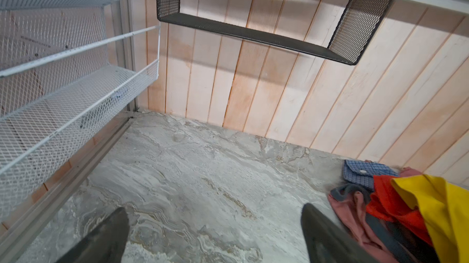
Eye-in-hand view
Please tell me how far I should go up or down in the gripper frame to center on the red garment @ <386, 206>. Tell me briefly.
You'd move 19.0 cm down.
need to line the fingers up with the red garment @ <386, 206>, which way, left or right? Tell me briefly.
Measured against the claw, the red garment @ <386, 206> lies right.
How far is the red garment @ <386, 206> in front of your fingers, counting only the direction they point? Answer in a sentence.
In the gripper's forward direction, the gap from the tips to the red garment @ <386, 206> measures 14.3 cm.
